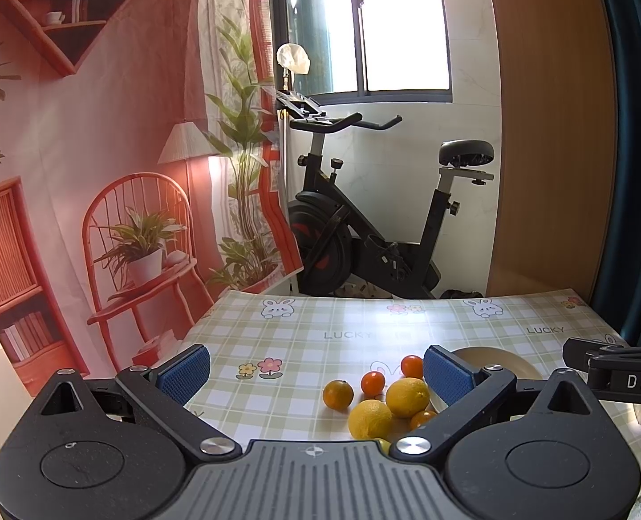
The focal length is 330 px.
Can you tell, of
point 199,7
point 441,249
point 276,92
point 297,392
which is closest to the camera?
point 297,392

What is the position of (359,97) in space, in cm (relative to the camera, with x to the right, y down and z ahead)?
(20.3, -83.2, 155.6)

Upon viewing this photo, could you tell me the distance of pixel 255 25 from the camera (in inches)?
43.11

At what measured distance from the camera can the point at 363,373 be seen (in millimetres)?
517

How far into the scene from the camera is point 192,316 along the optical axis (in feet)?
3.652

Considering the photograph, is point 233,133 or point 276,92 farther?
point 276,92

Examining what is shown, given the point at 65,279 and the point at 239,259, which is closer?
the point at 65,279

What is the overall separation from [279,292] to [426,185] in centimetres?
83.2

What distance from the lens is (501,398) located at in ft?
0.256

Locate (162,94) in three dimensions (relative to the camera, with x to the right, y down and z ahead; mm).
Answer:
(-478, -509, 843)

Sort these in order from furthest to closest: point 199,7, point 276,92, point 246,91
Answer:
1. point 276,92
2. point 246,91
3. point 199,7

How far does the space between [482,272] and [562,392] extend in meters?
1.564

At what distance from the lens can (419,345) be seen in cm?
57.0

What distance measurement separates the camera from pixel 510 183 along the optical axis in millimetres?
723

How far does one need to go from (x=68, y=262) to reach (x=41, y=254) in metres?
0.085

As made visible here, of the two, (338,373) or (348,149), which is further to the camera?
(348,149)

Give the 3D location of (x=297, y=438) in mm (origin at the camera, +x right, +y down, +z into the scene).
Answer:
(-30, 237, 400)

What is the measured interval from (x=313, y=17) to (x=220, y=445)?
207.9cm

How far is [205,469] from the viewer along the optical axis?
0.168 feet

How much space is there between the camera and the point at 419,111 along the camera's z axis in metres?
1.325

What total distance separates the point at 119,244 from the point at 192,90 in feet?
1.793

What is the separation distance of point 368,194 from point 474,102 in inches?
27.66

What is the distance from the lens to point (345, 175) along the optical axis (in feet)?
5.481
